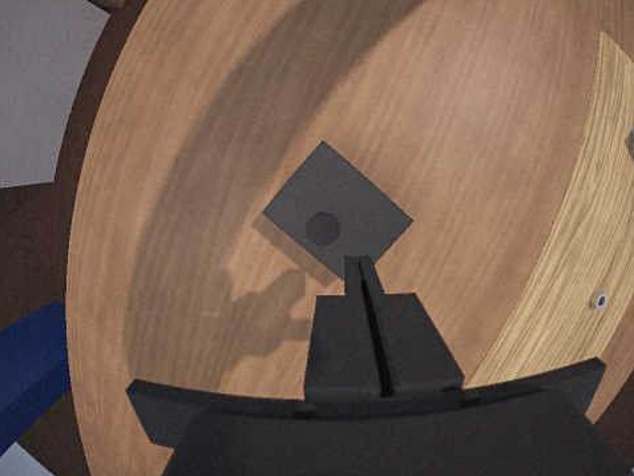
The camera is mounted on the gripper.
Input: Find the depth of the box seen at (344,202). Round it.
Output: The range from the camera to the box seen at (344,202) is 0.20 metres.
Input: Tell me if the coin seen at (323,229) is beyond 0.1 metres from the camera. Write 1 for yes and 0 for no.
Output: 1
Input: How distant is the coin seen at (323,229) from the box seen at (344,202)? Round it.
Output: The actual distance between the box seen at (344,202) and the coin seen at (323,229) is close to 0.02 metres.
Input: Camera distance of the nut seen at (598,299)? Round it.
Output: From the lens, the nut seen at (598,299) is about 0.24 metres away.
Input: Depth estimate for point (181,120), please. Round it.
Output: Point (181,120) lies at roughly 0.24 metres from the camera.
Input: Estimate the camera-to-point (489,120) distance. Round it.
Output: Relative to the camera, point (489,120) sits at a depth of 0.22 metres.
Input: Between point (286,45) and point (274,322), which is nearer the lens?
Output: From the camera's viewpoint, the closer of point (274,322) and point (286,45) is point (286,45).
